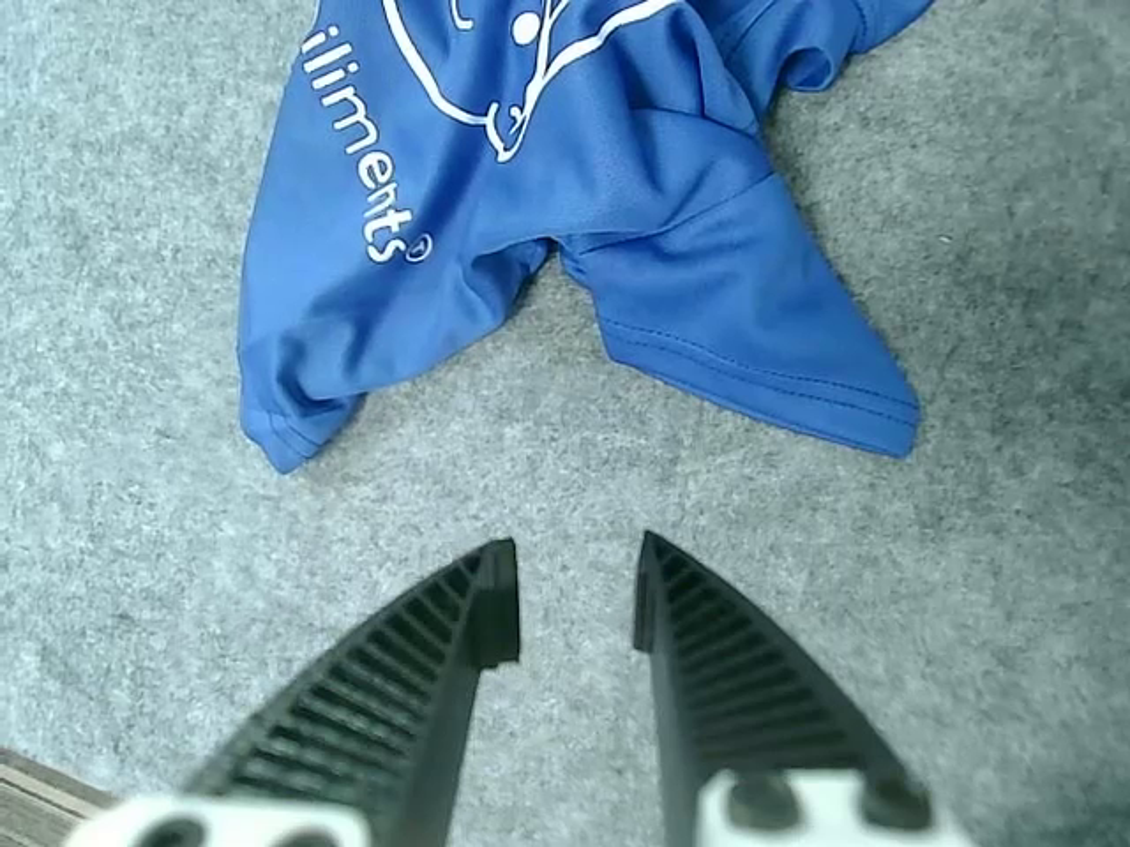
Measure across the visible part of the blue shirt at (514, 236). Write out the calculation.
Real span ~ 20.6 cm
Endpoints: (248, 236), (813, 236)
Span in the image = 813 - 248 = 565 px
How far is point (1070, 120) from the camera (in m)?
0.25
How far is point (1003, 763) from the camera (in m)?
0.25
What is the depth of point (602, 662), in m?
0.29
